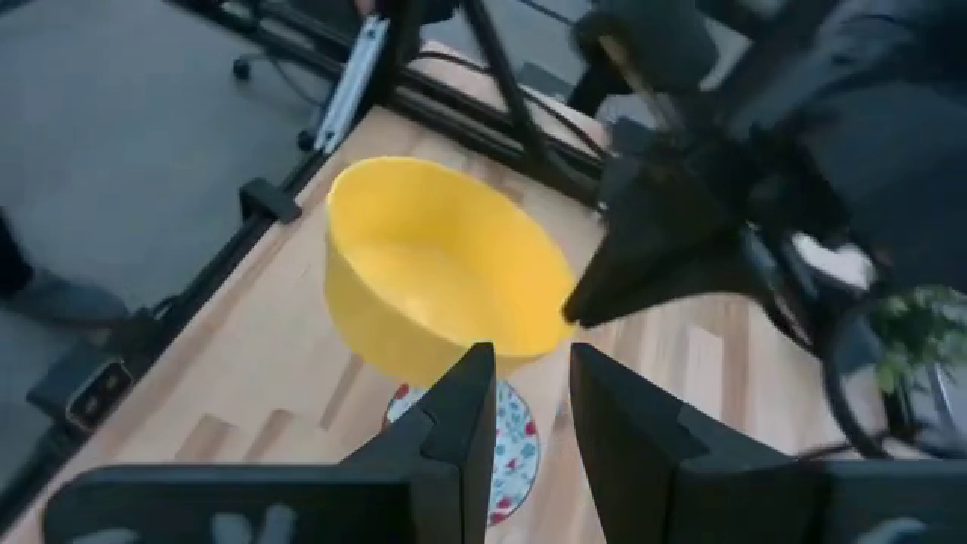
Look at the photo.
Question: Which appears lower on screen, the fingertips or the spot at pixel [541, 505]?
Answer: the spot at pixel [541, 505]

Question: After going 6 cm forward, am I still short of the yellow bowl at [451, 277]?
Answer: yes

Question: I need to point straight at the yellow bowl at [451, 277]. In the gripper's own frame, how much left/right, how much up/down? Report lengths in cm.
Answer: 3 cm left and 3 cm down

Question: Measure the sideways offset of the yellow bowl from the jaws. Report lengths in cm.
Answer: 3 cm left

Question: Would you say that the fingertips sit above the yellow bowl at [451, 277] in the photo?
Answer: no

